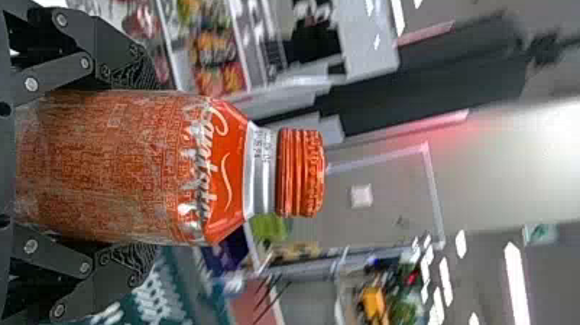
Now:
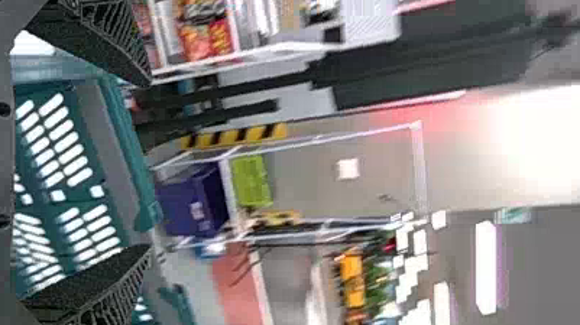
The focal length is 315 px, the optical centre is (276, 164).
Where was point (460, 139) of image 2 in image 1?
[471, 160]
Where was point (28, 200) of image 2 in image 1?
hidden
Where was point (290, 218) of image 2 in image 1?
[307, 249]
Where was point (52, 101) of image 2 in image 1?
hidden
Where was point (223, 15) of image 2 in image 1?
[234, 58]
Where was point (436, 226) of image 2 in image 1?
[460, 252]
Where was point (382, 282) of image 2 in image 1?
[411, 317]
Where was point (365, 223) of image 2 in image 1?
[382, 248]
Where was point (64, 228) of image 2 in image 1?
hidden
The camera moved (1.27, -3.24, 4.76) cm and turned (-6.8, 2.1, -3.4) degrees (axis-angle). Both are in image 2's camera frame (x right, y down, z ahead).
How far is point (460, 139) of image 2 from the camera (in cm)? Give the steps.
In image 1: (471, 160)
Lens distortion: small
With the camera's turn undone = (471, 160) rotated by (6.8, -2.1, 3.4) degrees = (458, 134)
Disparity in y = 134 - 139 = -5 px, too small to triangulate
Depth ≈ 186.0 cm
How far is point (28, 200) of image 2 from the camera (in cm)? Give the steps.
In image 1: hidden, so can't triangulate
Depth ≈ 36.1 cm
